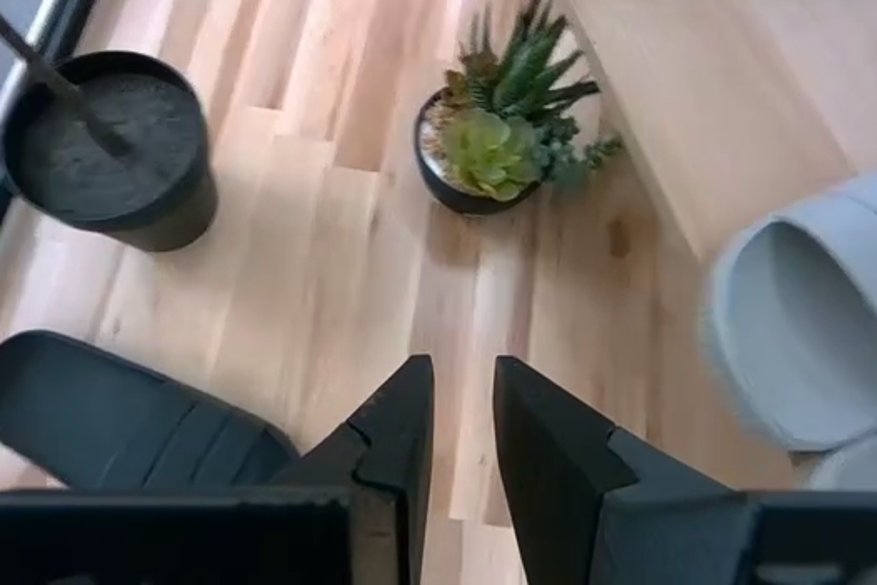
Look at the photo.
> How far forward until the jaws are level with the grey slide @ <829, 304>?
Roughly 119 millimeters ahead of the tips.
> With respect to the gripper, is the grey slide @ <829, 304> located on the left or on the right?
My answer: right.
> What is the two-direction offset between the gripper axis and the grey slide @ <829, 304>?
Move 164 millimeters to the right and 29 millimeters down.
